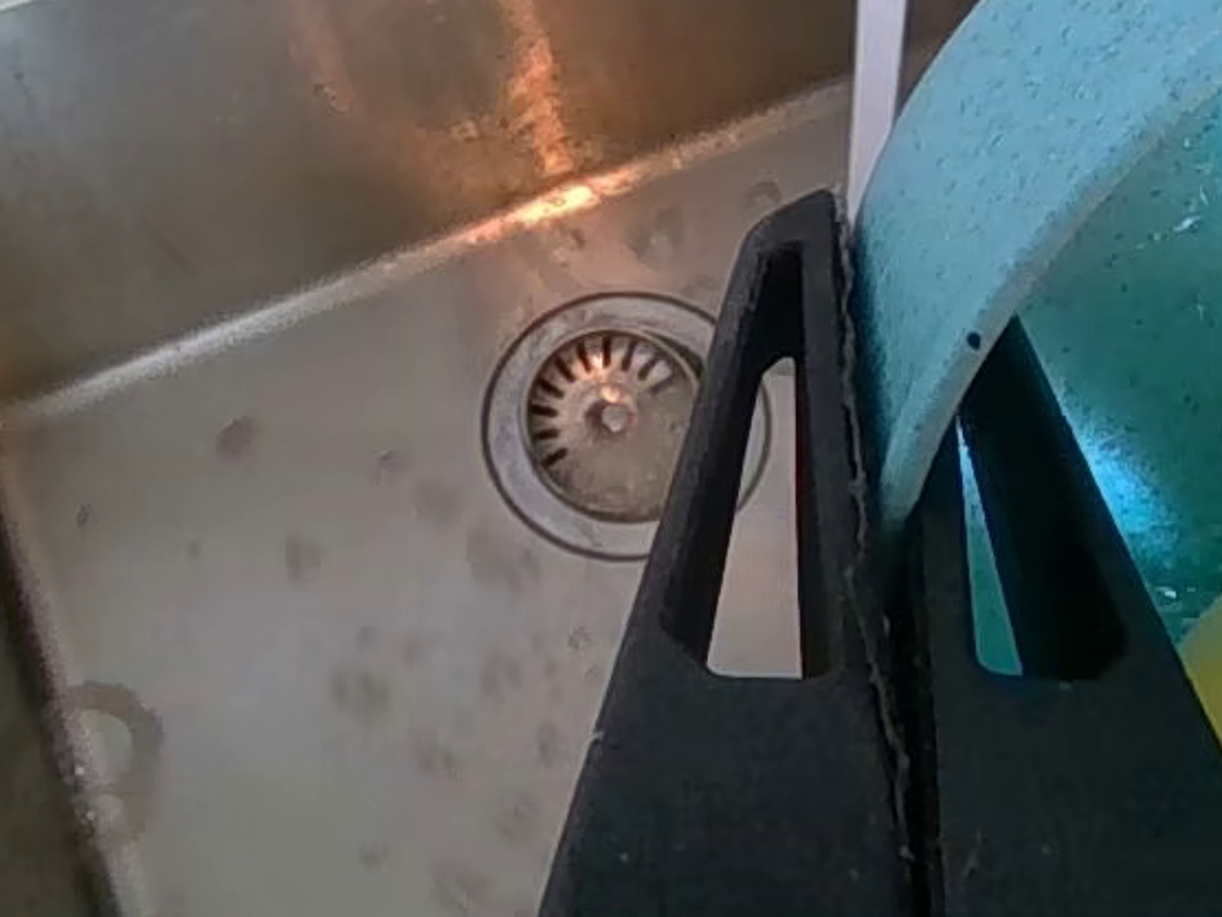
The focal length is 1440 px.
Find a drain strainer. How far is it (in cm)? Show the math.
Pixel: (594, 383)
Edges: (548, 537), (623, 296)
Size in pixels = √((623 - 548)² + (537 - 296)²) = 252 px
Actual size ≈ 10.7 cm
Depth = focal length × actual size / size in pixels = 1440 × 10.7 / 252 = 61.1 cm
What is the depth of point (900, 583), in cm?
9.7
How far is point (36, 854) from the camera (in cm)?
43.7
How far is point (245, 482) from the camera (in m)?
0.566
